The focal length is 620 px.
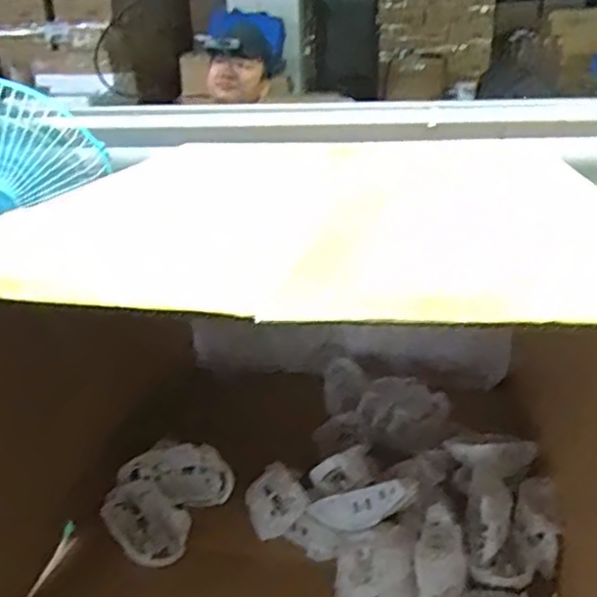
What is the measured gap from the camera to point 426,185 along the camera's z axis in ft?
3.34

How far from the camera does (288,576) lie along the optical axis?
0.67m

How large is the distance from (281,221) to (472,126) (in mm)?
354

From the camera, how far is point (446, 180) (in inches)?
40.29

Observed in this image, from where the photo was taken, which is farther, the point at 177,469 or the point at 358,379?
the point at 358,379

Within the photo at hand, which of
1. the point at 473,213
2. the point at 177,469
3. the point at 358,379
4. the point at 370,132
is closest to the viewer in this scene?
the point at 177,469

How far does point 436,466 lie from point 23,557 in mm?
427

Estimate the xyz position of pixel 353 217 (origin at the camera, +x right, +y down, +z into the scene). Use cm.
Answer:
(8.9, -13.0, 99.9)

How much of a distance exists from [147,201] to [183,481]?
1.085 feet

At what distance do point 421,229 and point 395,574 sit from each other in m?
0.63

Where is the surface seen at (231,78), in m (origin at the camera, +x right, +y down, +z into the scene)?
(-0.182, -0.597, 1.685)

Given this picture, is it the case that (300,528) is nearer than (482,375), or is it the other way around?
(300,528)

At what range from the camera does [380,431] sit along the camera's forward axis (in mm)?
790

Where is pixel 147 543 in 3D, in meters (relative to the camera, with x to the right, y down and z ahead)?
(-0.150, 0.243, 0.615)

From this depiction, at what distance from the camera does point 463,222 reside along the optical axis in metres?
1.06

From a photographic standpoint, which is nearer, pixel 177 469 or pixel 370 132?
pixel 177 469

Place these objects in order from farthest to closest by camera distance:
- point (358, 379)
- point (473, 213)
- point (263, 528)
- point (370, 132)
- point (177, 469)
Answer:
point (473, 213) > point (370, 132) > point (358, 379) > point (177, 469) > point (263, 528)

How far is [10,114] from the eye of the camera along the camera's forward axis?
2.718ft

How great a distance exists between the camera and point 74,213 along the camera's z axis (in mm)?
619

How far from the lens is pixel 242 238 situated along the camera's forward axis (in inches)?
35.82

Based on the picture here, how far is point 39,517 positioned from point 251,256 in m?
0.48

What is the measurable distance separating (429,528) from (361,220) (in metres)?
0.55

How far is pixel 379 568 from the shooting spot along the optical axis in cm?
54.6
